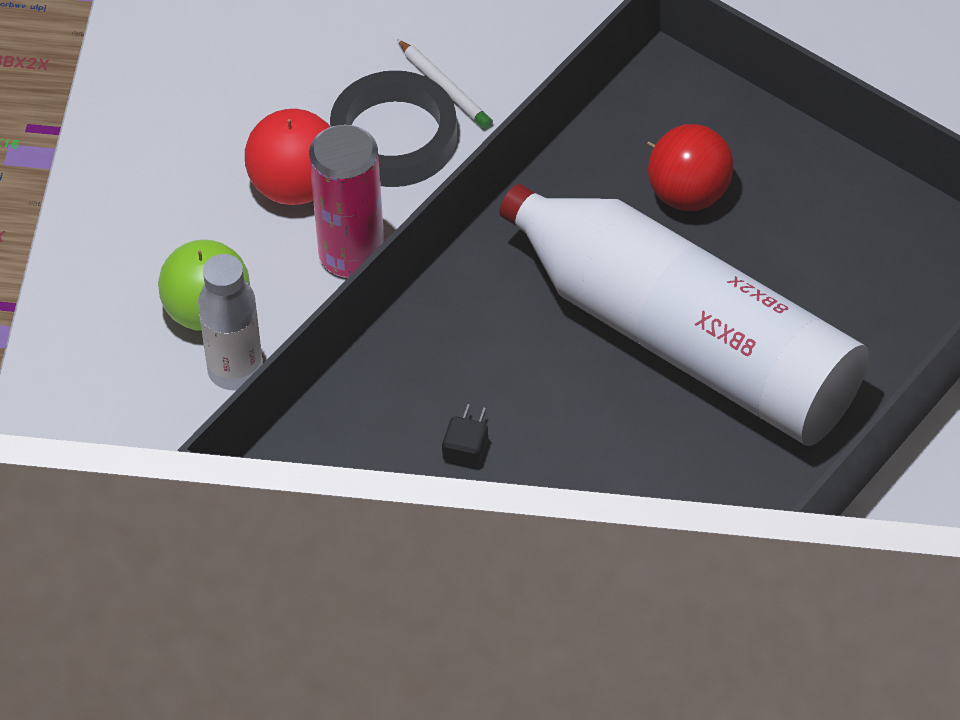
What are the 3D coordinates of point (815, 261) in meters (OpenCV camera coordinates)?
(0.265, -0.078, 3.115)

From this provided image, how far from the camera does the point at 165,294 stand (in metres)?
3.057

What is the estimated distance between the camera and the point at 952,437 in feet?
9.898

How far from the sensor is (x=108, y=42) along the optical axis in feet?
10.726

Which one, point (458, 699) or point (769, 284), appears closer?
point (458, 699)

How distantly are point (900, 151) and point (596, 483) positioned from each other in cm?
39.2

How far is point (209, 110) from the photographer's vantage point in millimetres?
3224

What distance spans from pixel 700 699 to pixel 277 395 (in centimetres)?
67.7

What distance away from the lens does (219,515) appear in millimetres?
2338

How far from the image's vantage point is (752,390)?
2.973m

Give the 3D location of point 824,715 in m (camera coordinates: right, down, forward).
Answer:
(0.212, 0.219, 2.430)

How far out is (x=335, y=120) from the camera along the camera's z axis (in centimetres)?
318.4

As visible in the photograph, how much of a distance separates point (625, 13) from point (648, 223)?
0.230 m

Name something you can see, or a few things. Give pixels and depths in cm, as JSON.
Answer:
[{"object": "can", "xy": [346, 197], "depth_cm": 303.2}, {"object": "bottle", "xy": [229, 323], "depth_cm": 298.8}]

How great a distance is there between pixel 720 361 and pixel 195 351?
0.417 meters

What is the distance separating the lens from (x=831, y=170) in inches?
124.74

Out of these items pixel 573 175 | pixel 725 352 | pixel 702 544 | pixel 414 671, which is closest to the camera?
pixel 702 544

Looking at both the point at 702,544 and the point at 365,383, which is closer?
the point at 702,544
